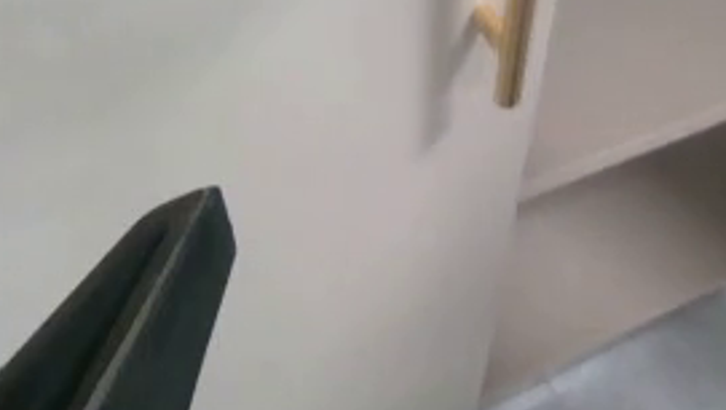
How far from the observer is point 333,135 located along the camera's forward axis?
370 mm

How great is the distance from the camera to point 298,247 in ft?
1.379

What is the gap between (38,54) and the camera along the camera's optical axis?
281 millimetres

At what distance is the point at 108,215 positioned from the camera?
1.128 feet

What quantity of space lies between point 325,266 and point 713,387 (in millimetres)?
625

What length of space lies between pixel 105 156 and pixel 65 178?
1.5 centimetres

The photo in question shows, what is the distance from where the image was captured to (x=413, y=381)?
617 millimetres

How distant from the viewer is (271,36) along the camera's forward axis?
31.6 centimetres

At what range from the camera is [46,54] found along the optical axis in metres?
0.283

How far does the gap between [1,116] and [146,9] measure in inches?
2.21

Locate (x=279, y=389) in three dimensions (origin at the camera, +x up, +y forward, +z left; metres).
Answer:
(-0.110, 0.525, 0.047)

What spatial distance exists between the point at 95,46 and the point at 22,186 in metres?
0.060

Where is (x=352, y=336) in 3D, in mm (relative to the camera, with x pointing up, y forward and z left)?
(-78, 517, 4)

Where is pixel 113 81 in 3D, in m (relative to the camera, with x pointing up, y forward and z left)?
(0.039, 0.300, 0.079)

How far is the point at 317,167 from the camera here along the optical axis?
0.381 meters

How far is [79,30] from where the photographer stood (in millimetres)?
282

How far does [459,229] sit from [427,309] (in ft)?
0.252
